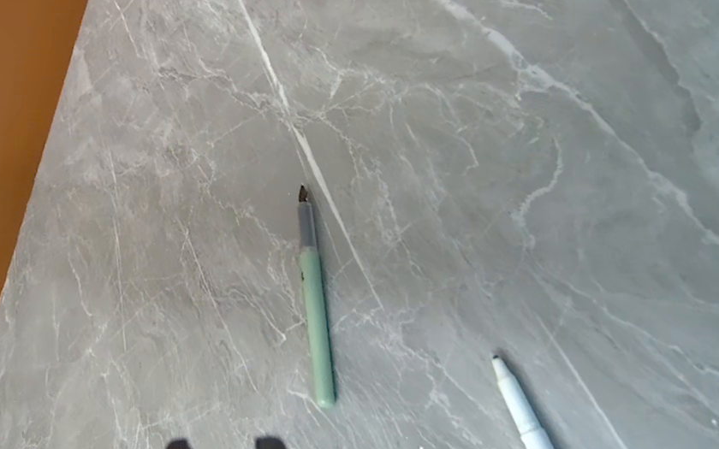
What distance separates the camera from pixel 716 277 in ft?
0.833

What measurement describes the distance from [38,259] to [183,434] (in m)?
0.297

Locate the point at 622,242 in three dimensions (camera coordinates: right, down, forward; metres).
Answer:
(0.104, 0.005, 0.272)

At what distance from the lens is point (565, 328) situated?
27.8cm

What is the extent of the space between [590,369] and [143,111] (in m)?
0.404

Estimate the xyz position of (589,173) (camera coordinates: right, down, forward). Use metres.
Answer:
(0.097, -0.023, 0.284)

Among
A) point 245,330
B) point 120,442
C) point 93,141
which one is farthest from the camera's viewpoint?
point 93,141

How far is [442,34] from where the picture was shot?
1.112 feet

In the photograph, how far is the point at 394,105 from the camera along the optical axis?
1.144 feet

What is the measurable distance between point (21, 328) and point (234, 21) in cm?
37.6

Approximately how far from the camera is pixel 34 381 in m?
0.519

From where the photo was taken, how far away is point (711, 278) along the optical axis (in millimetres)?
254

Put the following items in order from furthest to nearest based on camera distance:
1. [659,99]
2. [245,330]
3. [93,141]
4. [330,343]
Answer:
1. [93,141]
2. [245,330]
3. [330,343]
4. [659,99]

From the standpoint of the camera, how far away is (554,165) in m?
0.292

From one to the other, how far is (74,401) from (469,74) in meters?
0.402

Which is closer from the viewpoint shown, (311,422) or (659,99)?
(659,99)

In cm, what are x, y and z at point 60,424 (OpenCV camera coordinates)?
(-26.1, 16.4, 48.1)

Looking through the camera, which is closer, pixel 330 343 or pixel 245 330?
pixel 330 343

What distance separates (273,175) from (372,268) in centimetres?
10.2

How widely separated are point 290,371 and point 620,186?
0.195 meters

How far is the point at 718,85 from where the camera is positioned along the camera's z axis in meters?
0.264

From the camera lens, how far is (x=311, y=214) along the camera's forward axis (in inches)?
14.25

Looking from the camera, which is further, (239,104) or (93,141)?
(93,141)
